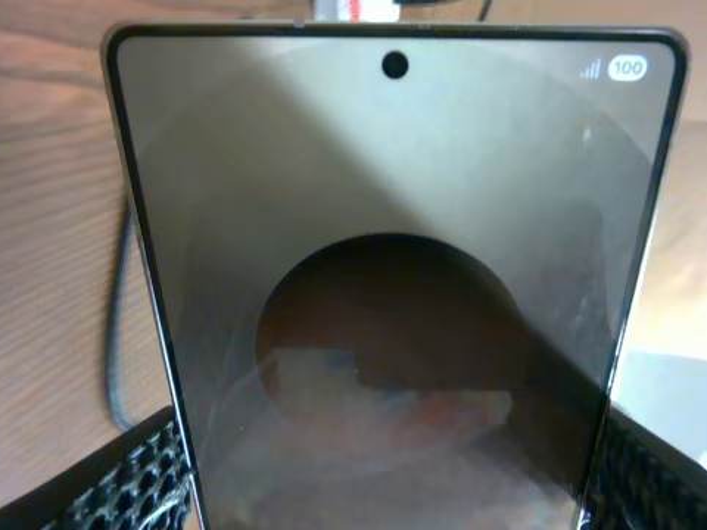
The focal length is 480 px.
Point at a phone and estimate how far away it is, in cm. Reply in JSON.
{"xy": [395, 175], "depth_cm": 7.5}
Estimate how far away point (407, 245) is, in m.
0.079
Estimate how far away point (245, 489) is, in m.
0.096
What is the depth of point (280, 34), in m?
0.067
